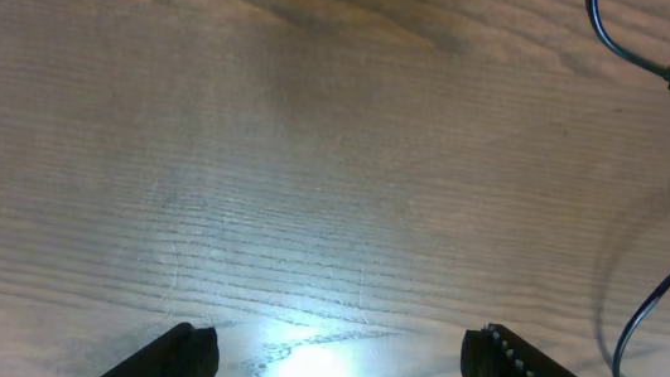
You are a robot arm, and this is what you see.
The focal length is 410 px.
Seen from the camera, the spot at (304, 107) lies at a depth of 24.3 centimetres.
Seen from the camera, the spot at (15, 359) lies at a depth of 24.8 centimetres.
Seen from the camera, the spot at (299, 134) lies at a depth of 24.5 centimetres.
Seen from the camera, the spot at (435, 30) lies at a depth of 24.4 centimetres.
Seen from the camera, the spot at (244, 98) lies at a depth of 23.9 centimetres.
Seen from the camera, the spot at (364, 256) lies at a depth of 26.0 centimetres.
